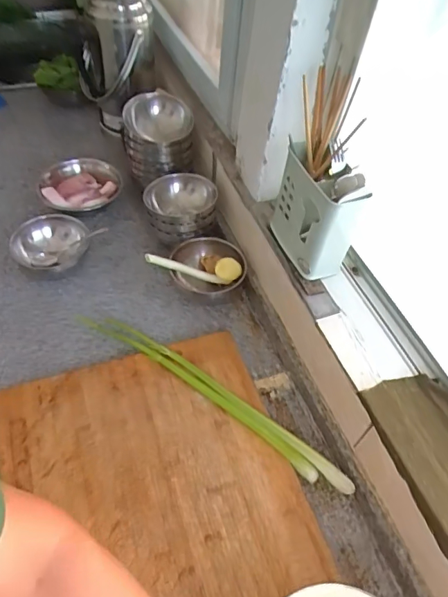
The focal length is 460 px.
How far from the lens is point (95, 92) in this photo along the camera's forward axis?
1155 millimetres

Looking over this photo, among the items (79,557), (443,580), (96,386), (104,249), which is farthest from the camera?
(104,249)

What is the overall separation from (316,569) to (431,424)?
0.799 feet

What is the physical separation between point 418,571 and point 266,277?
59.1 cm

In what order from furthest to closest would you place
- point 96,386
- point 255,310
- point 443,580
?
point 255,310
point 96,386
point 443,580

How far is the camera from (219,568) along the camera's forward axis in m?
0.586

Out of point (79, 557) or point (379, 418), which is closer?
point (79, 557)

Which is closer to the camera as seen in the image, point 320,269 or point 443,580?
point 443,580

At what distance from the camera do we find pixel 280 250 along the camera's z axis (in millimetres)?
812

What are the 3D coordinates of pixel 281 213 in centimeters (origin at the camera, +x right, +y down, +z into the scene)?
(9.5, -14.0, 75.8)

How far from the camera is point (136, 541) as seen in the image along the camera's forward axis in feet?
1.971

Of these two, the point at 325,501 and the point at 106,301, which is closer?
the point at 325,501

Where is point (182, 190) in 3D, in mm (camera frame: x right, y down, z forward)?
(-86, -224, 955)

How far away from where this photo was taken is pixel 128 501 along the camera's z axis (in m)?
0.627

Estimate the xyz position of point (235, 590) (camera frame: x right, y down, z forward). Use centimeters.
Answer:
(1.5, 36.2, 57.1)

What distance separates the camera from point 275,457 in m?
0.674

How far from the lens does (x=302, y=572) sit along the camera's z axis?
59.9 centimetres

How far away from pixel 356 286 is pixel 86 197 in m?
0.615

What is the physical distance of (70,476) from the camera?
0.634 meters

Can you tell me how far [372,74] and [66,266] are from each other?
2.018 ft

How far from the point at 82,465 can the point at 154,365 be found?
18.9 cm

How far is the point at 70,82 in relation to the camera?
1.270m

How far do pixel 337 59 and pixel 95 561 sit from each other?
663 mm
